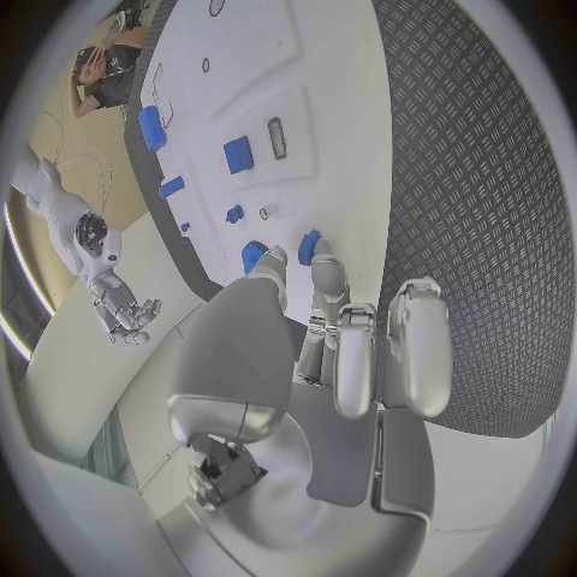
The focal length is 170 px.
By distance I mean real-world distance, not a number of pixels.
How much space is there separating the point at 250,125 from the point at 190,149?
12.3 cm

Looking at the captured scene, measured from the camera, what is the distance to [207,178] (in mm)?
172

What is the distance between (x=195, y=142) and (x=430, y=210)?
0.243 meters

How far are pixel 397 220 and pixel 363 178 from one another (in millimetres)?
34

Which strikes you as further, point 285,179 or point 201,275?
point 201,275

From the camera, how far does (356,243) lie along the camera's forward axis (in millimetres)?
125

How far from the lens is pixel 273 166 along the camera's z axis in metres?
0.114

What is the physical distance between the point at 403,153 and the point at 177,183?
25.9 cm

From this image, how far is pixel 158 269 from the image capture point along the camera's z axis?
113.5 centimetres

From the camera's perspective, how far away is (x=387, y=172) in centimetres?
8.0

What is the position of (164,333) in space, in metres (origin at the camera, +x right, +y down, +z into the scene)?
(-1.248, 0.323, 1.300)

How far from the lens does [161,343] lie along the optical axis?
1331mm

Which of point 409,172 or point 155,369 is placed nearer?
point 409,172

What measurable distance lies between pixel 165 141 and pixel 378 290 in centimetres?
34.2

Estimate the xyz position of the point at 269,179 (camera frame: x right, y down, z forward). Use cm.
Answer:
(-1.8, -7.5, 12.3)

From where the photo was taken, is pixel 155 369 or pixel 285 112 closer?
pixel 285 112

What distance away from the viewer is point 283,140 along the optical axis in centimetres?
9.7

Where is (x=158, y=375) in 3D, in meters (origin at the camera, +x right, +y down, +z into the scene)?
(-1.180, 0.590, 1.092)

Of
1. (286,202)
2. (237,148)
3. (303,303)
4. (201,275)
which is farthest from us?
(201,275)

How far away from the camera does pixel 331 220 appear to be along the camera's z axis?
0.125 m

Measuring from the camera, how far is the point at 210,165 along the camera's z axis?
154 millimetres

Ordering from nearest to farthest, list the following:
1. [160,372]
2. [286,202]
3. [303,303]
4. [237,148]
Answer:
[237,148] < [286,202] < [303,303] < [160,372]
